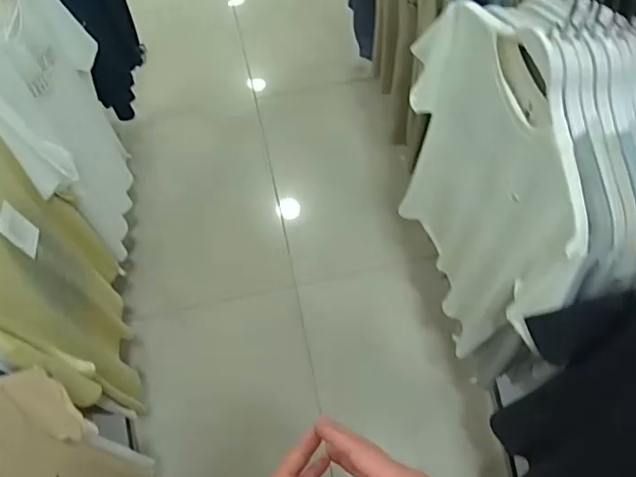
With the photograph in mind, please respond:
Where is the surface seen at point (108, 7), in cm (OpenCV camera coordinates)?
(-58.2, -69.5, 145.6)

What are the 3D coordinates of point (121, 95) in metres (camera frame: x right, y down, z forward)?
(-0.576, -0.446, 1.577)

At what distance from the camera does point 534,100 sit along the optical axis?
2.252 ft

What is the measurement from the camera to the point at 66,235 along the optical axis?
3.424ft

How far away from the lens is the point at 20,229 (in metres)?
0.823

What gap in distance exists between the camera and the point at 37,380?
667 millimetres

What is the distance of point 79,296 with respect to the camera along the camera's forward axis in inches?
39.27

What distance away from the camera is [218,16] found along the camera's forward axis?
214.6 centimetres

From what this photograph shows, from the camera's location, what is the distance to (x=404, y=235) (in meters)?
1.634

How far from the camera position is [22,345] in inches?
27.07

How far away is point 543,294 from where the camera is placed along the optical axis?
2.350 ft
